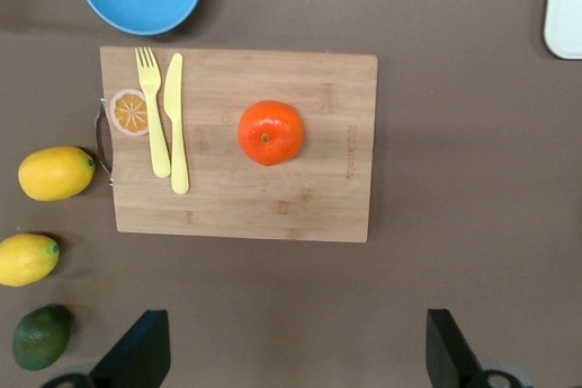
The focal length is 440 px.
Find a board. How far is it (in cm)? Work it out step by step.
Location: (302, 195)
Edges: (112, 138), (373, 149)
Size in pixels = √((373 − 112)² + (149 − 138)²) = 261 px
Actual size ≈ 32.2 cm
Distance = focal length × actual size ÷ size in pixels = 440 × 32.2 ÷ 261 = 54.3 cm
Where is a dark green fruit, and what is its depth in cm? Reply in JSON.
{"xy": [42, 336], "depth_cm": 56.2}
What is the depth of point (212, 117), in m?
0.530
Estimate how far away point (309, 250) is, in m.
0.583
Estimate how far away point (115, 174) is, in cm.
54.8
